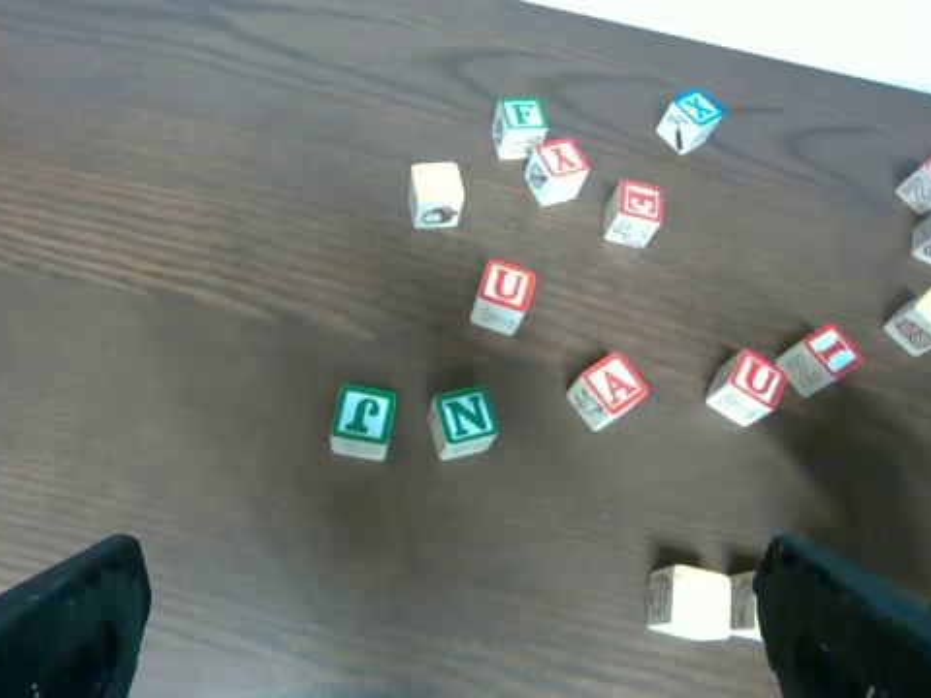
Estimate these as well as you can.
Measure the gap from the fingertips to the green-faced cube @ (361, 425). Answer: Distance from the fingertips to the green-faced cube @ (361, 425): 23.5 centimeters.
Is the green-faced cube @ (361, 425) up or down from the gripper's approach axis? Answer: It's down in the gripper's frame.
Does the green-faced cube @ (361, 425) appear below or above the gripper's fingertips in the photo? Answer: The green-faced cube @ (361, 425) appears above the gripper's fingertips in the photo.
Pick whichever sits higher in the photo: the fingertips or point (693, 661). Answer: In the photo, the fingertips appear higher than point (693, 661).
